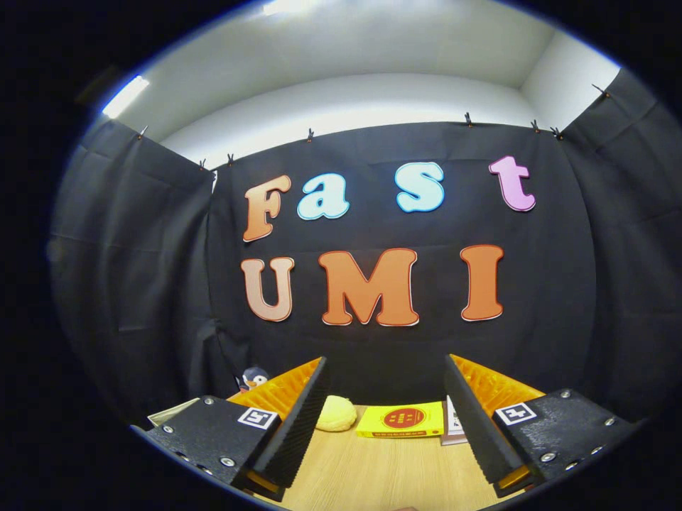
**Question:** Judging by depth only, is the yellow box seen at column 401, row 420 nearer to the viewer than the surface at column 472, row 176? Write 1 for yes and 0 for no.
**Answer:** 1

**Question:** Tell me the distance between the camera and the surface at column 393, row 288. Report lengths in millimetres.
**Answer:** Approximately 790 mm.

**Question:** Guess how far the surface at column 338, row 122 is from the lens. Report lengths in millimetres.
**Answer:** 1195 mm from the camera.

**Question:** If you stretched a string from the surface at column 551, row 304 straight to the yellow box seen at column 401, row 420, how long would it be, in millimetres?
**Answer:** Around 699 mm.

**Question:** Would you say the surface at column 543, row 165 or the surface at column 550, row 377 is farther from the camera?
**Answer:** That's the surface at column 543, row 165.

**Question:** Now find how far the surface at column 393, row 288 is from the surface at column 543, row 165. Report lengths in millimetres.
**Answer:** ~866 mm

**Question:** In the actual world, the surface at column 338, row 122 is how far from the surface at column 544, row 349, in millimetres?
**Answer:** Roughly 1671 mm.

